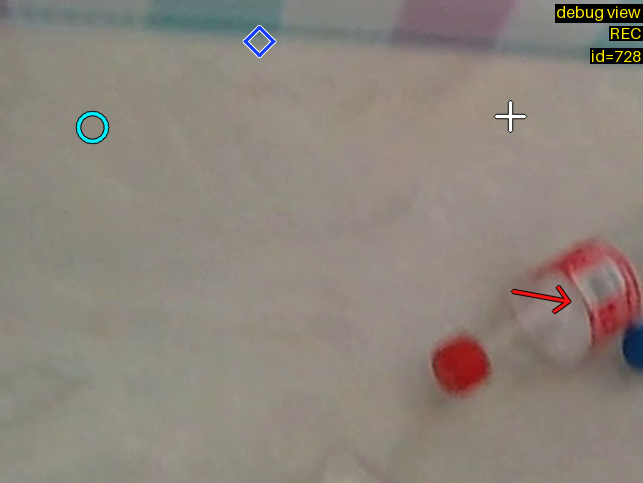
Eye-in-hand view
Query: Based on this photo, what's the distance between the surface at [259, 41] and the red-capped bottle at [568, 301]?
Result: 11.1 inches
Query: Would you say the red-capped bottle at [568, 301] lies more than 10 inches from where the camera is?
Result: yes
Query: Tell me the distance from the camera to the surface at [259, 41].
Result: 24.1 inches
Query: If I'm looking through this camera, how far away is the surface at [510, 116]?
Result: 24.9 inches
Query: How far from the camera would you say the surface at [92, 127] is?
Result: 21.3 inches
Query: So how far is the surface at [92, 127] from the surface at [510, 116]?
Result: 11.3 inches
